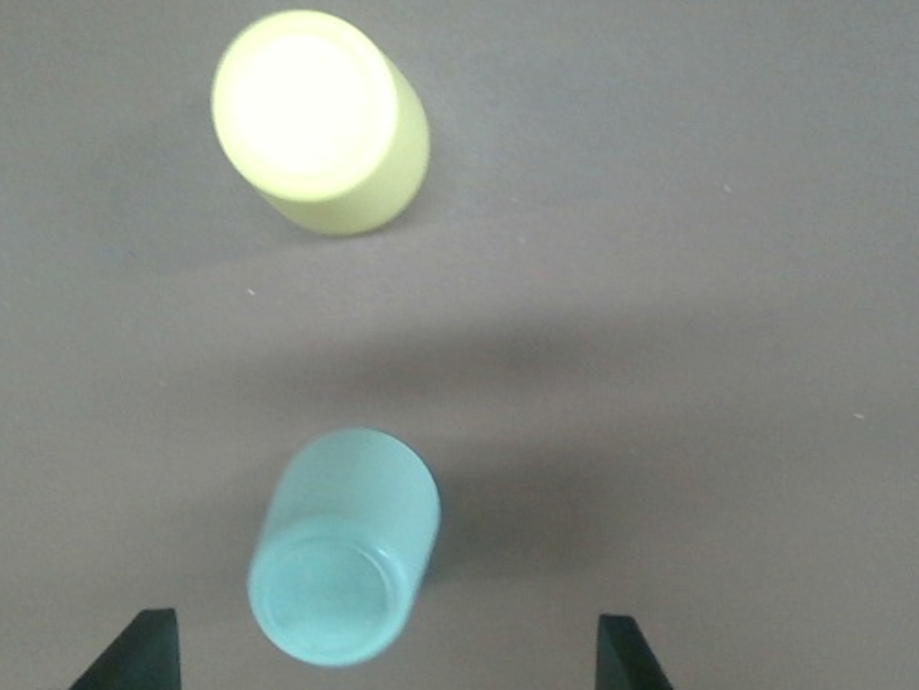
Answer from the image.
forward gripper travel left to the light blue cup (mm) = 75
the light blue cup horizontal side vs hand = left
